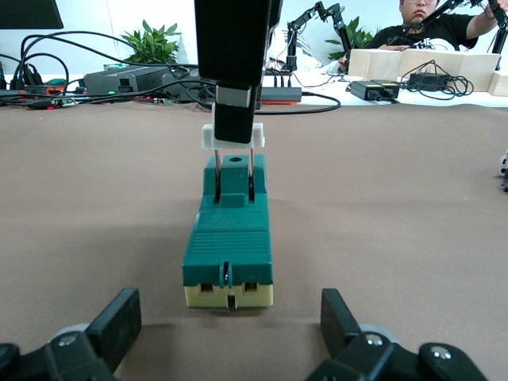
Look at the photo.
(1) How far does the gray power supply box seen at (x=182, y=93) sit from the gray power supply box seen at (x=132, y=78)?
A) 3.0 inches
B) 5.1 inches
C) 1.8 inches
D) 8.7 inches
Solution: B) 5.1 inches
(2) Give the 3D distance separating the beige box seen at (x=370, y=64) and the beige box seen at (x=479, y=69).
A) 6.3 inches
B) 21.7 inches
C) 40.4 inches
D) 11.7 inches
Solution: D) 11.7 inches
